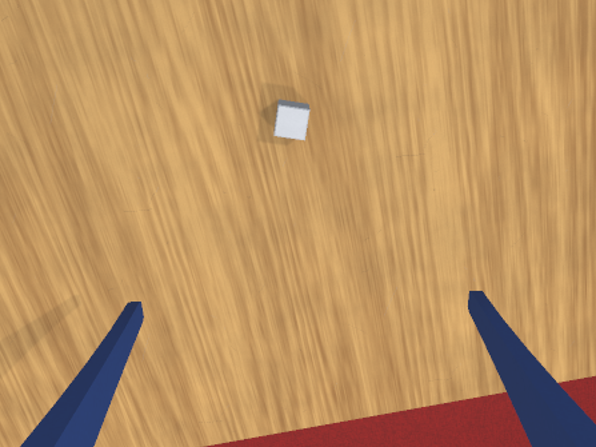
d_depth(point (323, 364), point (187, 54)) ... 12 cm
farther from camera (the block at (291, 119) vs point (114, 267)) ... point (114, 267)
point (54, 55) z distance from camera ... 42 cm
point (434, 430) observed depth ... 147 cm
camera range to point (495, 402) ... 144 cm
